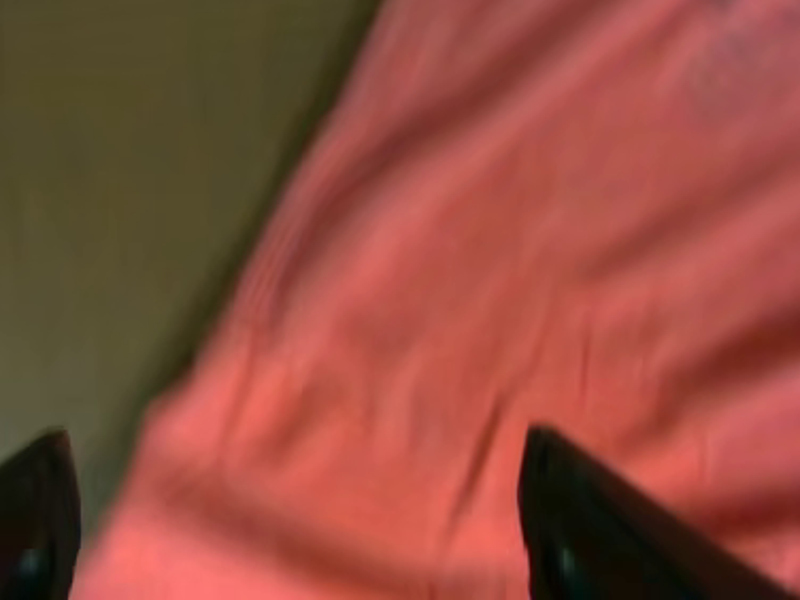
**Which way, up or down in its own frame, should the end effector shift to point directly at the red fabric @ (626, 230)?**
down

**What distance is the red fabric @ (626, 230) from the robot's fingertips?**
234 millimetres

